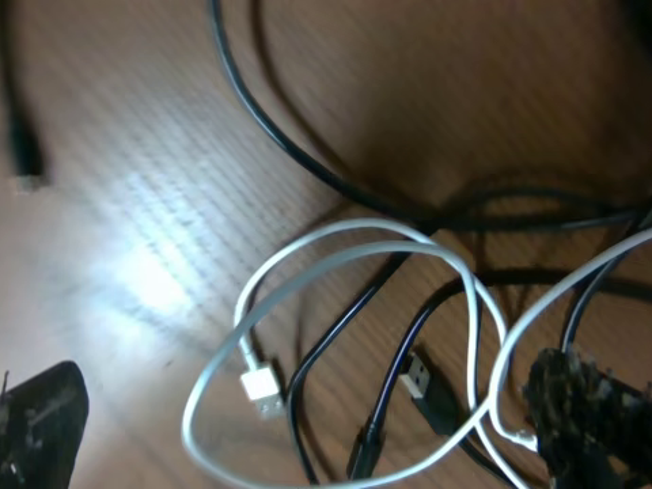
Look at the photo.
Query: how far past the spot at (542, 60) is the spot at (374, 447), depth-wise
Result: 0.04 m
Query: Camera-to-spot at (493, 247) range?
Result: 0.17 m
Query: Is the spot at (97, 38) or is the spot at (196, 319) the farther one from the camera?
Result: the spot at (196, 319)
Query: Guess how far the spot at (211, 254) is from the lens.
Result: 0.18 m
